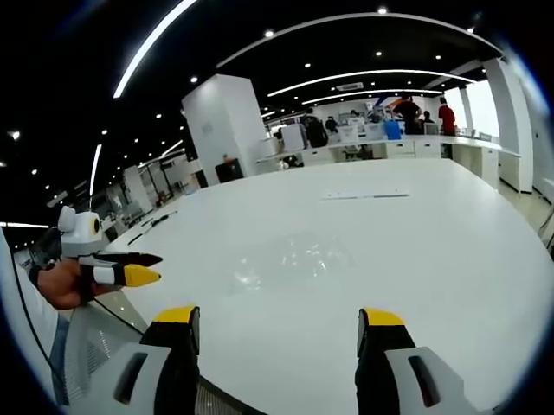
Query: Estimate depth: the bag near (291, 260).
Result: 36.5 centimeters
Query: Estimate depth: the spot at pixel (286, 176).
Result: 110.5 centimeters
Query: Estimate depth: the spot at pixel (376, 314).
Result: 8.2 centimeters
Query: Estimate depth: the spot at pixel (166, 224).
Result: 91.5 centimeters
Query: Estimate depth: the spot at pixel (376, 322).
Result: 7.5 centimeters
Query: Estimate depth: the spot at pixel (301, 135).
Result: 242.4 centimeters
